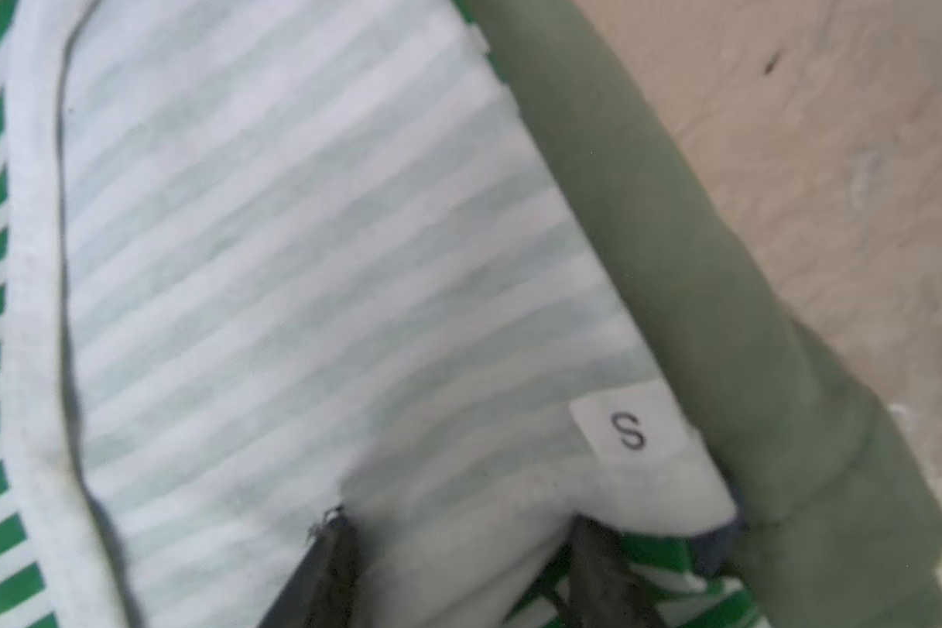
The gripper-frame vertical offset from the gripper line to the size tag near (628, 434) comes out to 3 cm up.
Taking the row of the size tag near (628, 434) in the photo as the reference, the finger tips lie below it.
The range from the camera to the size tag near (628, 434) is 8 cm.
